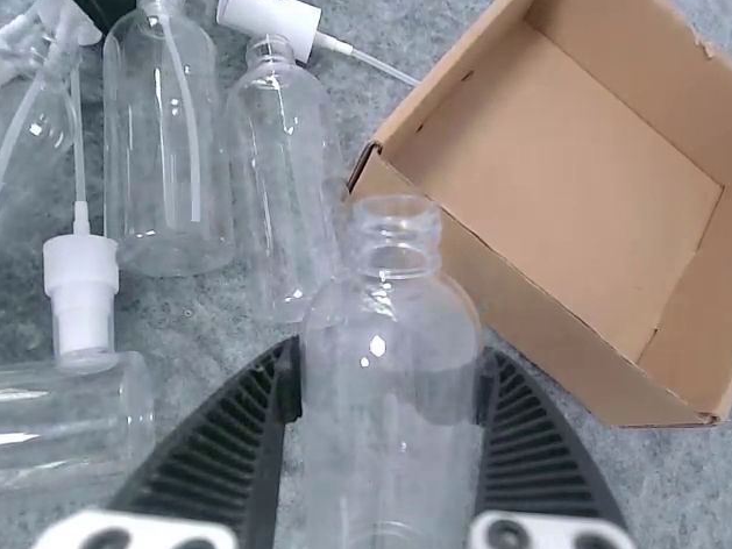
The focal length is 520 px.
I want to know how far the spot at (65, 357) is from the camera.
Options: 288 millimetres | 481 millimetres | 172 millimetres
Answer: 172 millimetres
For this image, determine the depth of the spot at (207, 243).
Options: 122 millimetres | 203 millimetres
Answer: 203 millimetres
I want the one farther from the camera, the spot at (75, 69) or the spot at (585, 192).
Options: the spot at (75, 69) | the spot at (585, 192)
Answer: the spot at (585, 192)
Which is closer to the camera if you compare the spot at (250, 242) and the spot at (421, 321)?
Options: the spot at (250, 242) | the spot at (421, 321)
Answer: the spot at (421, 321)
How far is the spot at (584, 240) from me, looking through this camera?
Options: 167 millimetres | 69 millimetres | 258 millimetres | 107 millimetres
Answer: 258 millimetres
